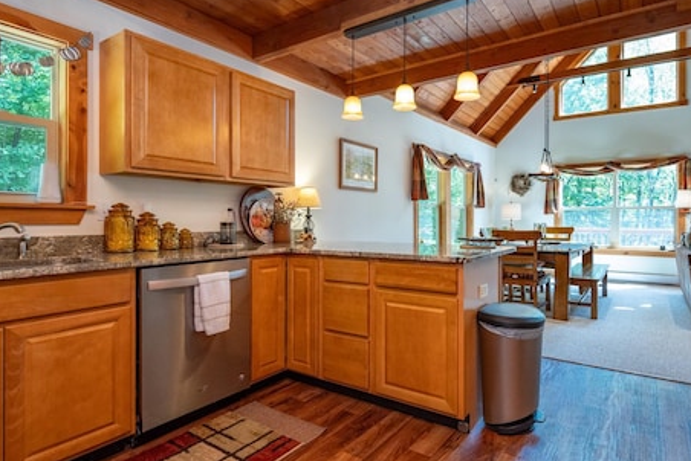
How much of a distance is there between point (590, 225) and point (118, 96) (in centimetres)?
746

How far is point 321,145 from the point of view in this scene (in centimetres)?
420

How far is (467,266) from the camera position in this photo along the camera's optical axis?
2086 mm

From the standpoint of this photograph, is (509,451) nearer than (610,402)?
Yes

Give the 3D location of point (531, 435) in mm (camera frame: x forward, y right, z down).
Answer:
(2056, 981, 1078)

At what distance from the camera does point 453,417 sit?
7.04ft

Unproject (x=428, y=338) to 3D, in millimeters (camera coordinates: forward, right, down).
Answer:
(2185, 462, 585)

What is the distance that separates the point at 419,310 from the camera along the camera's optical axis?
2215mm

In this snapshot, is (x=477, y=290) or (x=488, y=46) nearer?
(x=477, y=290)

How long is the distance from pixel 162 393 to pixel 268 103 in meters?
2.06

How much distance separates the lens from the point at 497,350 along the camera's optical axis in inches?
81.7

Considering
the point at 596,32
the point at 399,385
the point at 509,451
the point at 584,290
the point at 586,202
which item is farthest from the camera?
the point at 586,202

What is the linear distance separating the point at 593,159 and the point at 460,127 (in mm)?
2559

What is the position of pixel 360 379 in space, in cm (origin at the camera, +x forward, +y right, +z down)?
(250, 10, 91)

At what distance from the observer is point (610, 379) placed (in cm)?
269

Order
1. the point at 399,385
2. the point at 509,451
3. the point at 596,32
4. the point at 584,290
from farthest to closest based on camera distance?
the point at 584,290, the point at 596,32, the point at 399,385, the point at 509,451

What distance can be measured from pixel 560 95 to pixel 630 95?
45.6 inches

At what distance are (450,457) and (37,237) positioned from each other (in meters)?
2.42

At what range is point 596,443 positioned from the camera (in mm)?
1946

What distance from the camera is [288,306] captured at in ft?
9.37

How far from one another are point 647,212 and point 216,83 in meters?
7.17

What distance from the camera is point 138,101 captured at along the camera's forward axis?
2480 mm
